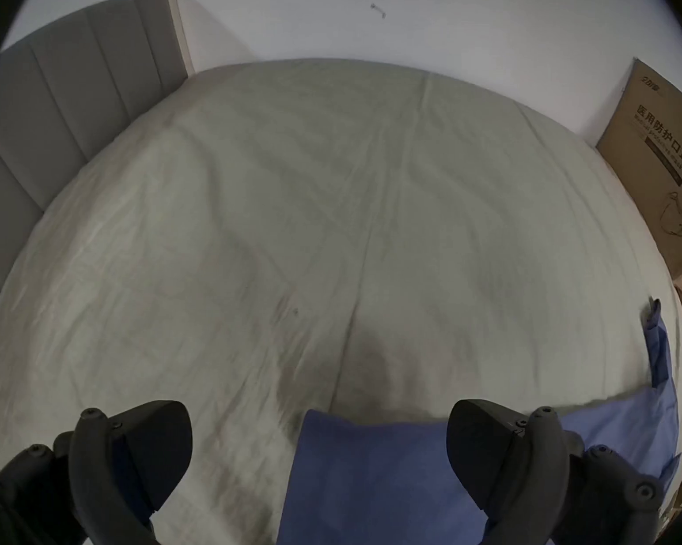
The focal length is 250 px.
(1) Depth estimate for the point at (217, 99), please.
Solution: Approximately 50.1 cm.
(2) Pick the nearer of the point at (380, 231) and the point at (339, 478).
Solution: The point at (339, 478).
(3) Which one is more distant from the lens: the point at (325, 402) or the point at (227, 222)?
Solution: The point at (227, 222).
(4) Is the point at (148, 244) or the point at (296, 430) the nearer one?
Solution: The point at (296, 430).
(5) What is the direct line distance between the point at (339, 478) and the point at (217, 99)?
Solution: Approximately 76.8 cm.
(6) What's the as-the-crow-flies distance from the point at (380, 231) to the point at (325, 402)?
Solution: Approximately 17.5 cm.
